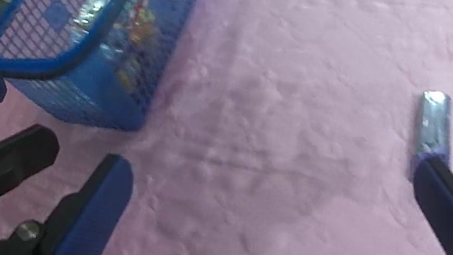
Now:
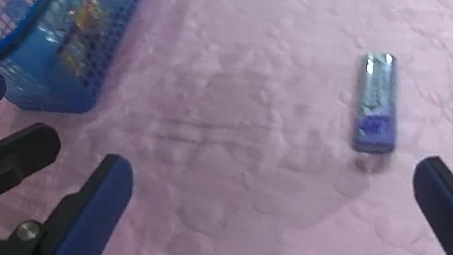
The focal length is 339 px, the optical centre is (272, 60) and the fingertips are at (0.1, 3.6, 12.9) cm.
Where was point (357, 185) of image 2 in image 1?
[415, 216]
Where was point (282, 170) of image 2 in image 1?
[344, 201]
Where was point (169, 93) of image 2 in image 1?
[228, 118]
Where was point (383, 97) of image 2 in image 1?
[440, 135]
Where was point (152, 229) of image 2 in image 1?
out of view
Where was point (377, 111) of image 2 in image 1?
[435, 149]
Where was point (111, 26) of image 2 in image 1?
[162, 42]
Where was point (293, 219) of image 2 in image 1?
[352, 246]
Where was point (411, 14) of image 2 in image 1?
out of view
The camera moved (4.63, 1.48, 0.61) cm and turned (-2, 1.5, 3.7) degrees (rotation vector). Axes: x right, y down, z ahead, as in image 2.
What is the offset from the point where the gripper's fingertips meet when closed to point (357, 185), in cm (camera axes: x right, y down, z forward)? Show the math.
Match in image 1: (415, 216)
Lens distortion: too large to triangulate
Estimated depth ≈ 21.2 cm
Right of the camera ≈ 5.7 cm
Down from the camera ≈ 8.3 cm
Offset = (right, down, depth) - fingertips = (5.7, 8.3, 21.2) - (0.1, 3.6, 12.9) = (5.6, 4.7, 8.3) cm
Would closing now pinch that exact spot? no
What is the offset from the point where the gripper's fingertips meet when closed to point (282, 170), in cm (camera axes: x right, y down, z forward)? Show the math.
Match in image 1: (344, 201)
Lens distortion: too large to triangulate
Estimated depth ≈ 22.9 cm
Right of the camera ≈ 0.6 cm
Down from the camera ≈ 7.6 cm
Offset = (right, down, depth) - fingertips = (0.6, 7.6, 22.9) - (0.1, 3.6, 12.9) = (0.5, 4.0, 10.0) cm
Would closing now pinch that exact spot? no
